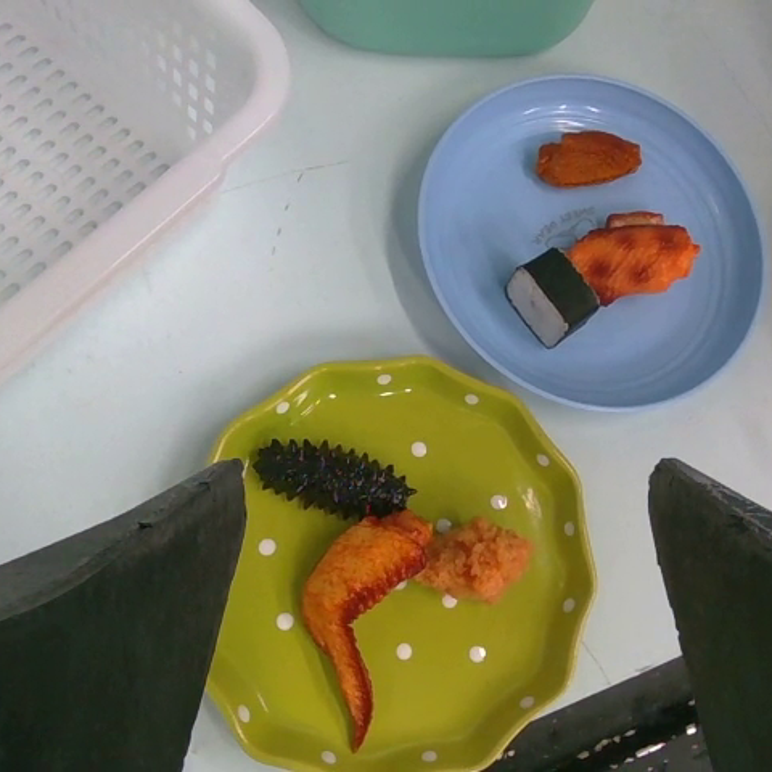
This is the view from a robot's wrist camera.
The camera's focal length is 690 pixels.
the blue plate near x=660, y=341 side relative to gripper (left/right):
right
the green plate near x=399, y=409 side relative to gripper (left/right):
left
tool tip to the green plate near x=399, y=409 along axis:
135 mm
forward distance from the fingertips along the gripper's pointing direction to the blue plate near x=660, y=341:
189 mm
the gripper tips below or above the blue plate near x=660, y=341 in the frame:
below
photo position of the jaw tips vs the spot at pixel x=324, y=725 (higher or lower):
higher
